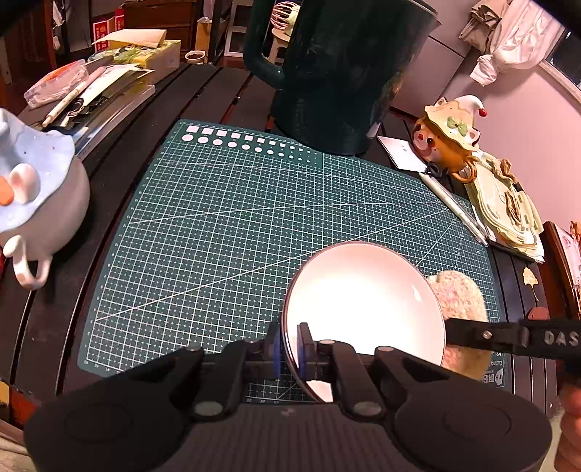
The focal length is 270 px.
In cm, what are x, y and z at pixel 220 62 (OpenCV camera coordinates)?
(-44.6, -132.1, 133.9)

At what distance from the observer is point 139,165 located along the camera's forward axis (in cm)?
24.0

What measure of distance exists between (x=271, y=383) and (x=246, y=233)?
126 mm

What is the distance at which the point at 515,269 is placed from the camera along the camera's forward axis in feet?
1.056

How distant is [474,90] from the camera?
105.2 centimetres

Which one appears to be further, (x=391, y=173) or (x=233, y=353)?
(x=391, y=173)

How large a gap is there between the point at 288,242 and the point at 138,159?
0.189 m

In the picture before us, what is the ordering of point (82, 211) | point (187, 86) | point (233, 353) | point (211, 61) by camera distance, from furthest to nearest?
point (211, 61) > point (187, 86) > point (82, 211) > point (233, 353)

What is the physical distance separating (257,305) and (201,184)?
13.1cm

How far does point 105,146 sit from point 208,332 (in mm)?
252

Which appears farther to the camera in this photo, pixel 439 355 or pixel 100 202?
pixel 100 202

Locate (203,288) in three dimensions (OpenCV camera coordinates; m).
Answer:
(-0.067, 0.018, 0.201)

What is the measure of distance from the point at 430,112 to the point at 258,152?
0.276m

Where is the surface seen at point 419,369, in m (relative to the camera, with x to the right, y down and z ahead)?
(0.045, 0.035, 0.079)

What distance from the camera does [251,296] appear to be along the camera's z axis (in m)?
0.208

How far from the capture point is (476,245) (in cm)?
31.0

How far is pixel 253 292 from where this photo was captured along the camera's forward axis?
0.210m

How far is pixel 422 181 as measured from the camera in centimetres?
33.9

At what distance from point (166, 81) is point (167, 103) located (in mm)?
77

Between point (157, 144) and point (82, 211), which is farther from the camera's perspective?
point (157, 144)

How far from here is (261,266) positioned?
222 millimetres

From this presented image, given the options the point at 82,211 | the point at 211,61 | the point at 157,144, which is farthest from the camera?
the point at 211,61

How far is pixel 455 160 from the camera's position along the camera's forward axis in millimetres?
327
